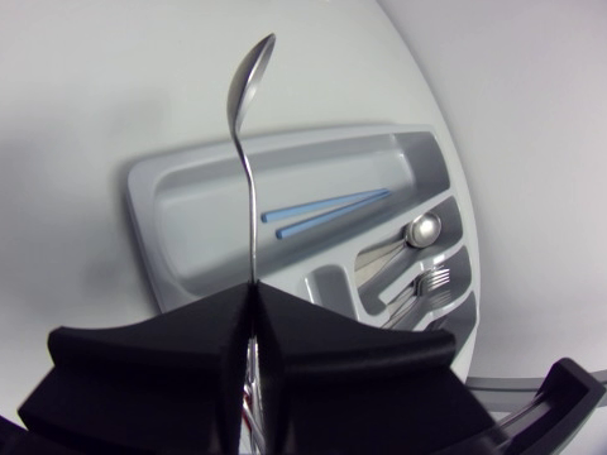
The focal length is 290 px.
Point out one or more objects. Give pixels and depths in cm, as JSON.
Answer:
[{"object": "spoon", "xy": [251, 85], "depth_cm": 10.4}, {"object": "grey drawer organizer", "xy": [148, 228], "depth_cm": 13.4}, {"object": "white table", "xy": [14, 151], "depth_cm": 10.6}]

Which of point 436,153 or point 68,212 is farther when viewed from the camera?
point 436,153

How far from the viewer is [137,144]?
6.46 inches

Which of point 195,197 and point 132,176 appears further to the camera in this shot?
point 195,197

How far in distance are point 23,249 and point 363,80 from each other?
419mm

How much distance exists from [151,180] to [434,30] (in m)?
0.682

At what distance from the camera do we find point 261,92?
0.240 metres

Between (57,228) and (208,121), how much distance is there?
13.5 cm

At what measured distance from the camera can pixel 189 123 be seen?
191 mm

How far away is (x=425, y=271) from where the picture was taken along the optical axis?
0.343m

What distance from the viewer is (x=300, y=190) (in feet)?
0.804

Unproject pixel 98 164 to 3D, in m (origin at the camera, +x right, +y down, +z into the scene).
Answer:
(-0.129, -0.039, 0.145)

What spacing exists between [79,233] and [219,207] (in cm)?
9.8

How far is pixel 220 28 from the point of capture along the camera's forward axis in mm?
225

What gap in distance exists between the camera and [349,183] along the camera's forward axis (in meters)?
0.289

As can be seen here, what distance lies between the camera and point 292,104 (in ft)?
0.860

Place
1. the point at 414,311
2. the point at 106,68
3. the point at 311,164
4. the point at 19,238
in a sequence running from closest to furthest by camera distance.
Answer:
the point at 19,238 < the point at 106,68 < the point at 311,164 < the point at 414,311

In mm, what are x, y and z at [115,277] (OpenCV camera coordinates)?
(-111, 32, 144)
